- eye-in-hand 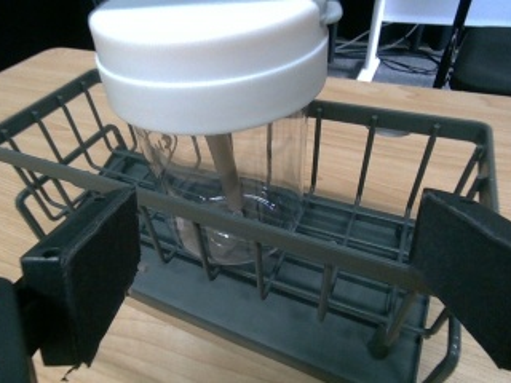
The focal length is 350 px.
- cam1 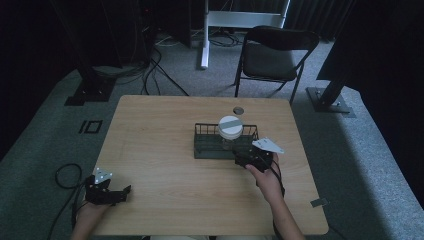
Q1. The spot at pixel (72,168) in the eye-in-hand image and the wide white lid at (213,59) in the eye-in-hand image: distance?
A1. ~8.9 centimetres

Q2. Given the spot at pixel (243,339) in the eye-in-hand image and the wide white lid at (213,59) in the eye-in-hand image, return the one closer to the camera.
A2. the wide white lid at (213,59) in the eye-in-hand image

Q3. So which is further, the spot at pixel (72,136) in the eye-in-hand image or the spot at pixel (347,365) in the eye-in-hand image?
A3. the spot at pixel (72,136) in the eye-in-hand image

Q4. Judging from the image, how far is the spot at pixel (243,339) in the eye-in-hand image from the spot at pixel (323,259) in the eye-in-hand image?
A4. ~9.3 centimetres

